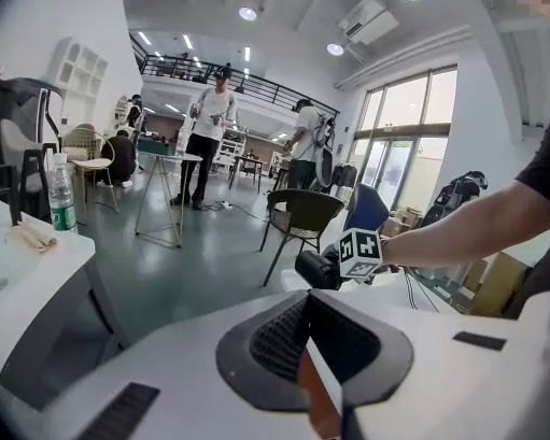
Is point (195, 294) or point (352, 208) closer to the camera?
point (195, 294)

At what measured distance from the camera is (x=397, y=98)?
2.96m

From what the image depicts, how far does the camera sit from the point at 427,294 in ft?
1.53

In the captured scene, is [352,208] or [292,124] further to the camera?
[292,124]

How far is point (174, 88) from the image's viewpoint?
448.8cm

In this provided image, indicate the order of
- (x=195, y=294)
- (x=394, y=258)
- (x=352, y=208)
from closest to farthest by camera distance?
(x=394, y=258), (x=195, y=294), (x=352, y=208)

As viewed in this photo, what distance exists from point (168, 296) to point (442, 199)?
8.096 feet

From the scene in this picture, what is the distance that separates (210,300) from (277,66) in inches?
266.60

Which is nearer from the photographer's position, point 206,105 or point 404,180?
point 206,105

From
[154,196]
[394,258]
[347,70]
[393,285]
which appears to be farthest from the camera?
[347,70]

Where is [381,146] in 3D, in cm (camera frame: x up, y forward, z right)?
(201.4, 358.6, 289.0)

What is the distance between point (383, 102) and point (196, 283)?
5946 mm

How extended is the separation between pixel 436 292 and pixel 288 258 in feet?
5.74

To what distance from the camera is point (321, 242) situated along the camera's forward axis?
1.96 metres

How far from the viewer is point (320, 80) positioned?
4.57 metres

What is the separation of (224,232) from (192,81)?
641.8 centimetres

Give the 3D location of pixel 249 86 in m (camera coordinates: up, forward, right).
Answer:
(4.768, 4.838, -1.123)

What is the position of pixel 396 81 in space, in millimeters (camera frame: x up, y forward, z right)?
(4029, 2870, 3363)

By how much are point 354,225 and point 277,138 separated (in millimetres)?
6922

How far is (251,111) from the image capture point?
16.188 feet

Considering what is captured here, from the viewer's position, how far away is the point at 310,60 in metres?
4.11

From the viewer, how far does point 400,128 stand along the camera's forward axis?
286.5 cm

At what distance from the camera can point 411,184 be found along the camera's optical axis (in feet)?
8.87
